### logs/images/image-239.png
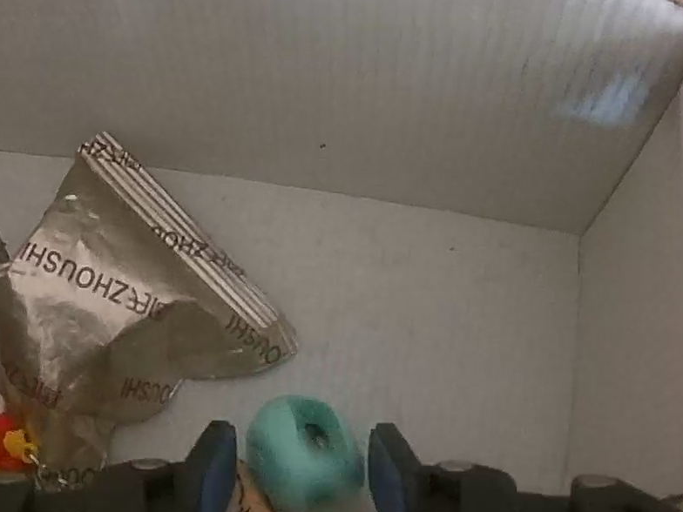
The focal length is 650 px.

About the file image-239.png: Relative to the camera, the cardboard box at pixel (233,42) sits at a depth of 17 cm.
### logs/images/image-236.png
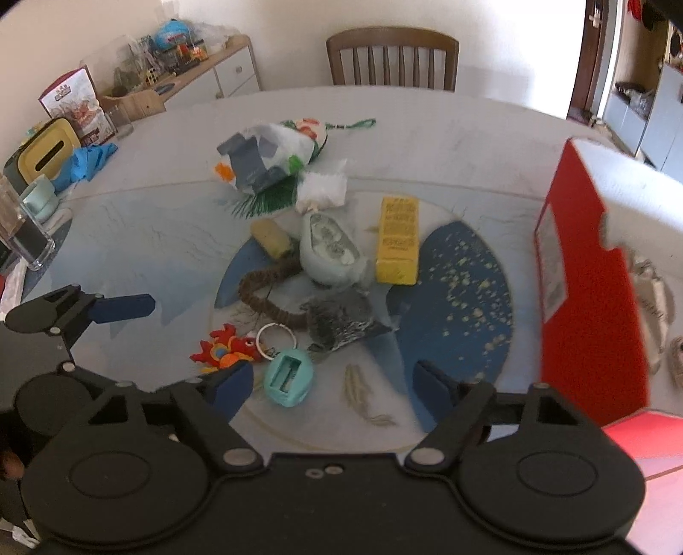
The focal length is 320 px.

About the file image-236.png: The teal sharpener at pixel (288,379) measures 3 cm across.
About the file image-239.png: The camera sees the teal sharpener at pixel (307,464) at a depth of 17 cm.
